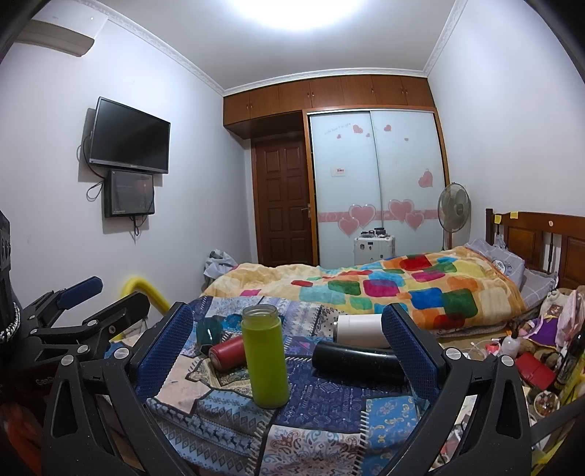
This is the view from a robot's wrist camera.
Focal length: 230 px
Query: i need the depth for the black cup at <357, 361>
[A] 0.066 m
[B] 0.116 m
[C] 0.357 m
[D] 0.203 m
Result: C
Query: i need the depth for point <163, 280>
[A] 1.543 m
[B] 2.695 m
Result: A
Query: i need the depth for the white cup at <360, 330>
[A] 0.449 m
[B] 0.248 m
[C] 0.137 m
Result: A
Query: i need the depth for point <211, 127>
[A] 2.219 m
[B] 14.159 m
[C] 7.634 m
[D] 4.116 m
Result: A
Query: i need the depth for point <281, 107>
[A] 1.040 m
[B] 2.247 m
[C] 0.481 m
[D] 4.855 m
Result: B
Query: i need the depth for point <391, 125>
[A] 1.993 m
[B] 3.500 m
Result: A
